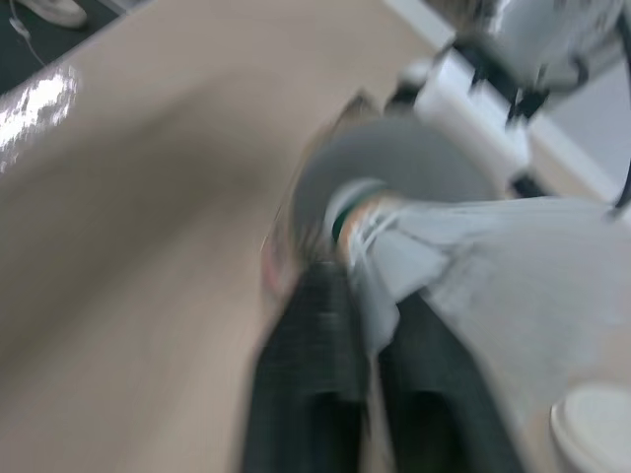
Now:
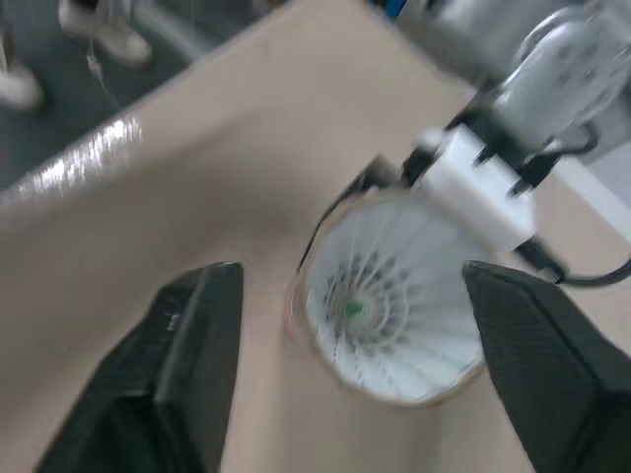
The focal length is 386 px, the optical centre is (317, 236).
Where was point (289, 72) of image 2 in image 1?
[242, 14]
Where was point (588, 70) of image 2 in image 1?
out of view
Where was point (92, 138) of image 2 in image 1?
[24, 90]
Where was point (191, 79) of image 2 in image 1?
[133, 21]
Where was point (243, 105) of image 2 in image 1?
[195, 51]
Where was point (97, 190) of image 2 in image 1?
[38, 147]
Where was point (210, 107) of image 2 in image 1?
[158, 53]
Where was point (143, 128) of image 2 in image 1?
[84, 77]
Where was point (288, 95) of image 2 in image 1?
[243, 39]
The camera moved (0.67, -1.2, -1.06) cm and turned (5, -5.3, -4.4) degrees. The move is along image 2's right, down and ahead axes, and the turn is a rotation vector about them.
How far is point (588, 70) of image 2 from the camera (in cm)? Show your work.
In image 1: out of view, so can't triangulate
Depth by eye ≈ 17.3 cm
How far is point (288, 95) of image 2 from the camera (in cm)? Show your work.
In image 1: (243, 39)
Lens distortion: small
With the camera's turn undone = (243, 39) rotated by (-5, 5.3, 4.4) degrees = (295, 78)
Disparity in y = 78 - 95 = -17 px
Pixels from centre = 78 - 236 = -158 px
Depth = (focal length * move down - pixels from centre * move ahead) / disparity = (386 * (-1.2) - (-158) * (-1.06)) / (-17) = (-463.2 - 167.48) / (-17) = -630.68 / (-17) = 37.1 cm
